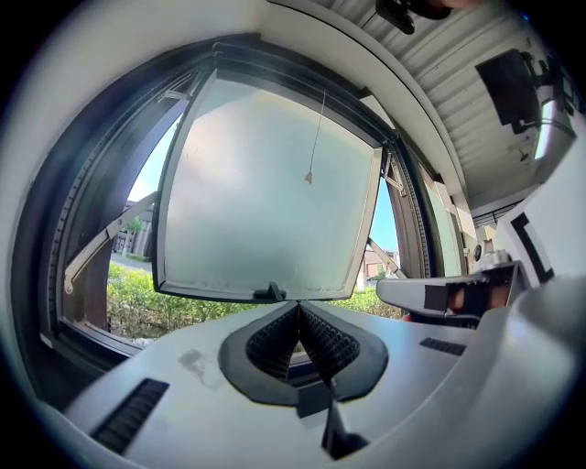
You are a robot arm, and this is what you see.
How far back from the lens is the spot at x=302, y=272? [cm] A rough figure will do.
Close to 53 centimeters.
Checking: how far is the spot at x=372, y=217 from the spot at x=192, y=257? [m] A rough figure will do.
About 0.71 meters apart.
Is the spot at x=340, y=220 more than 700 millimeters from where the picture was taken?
no
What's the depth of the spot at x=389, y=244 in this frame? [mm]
Maybe 504 millimeters.
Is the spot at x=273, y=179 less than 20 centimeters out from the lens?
no
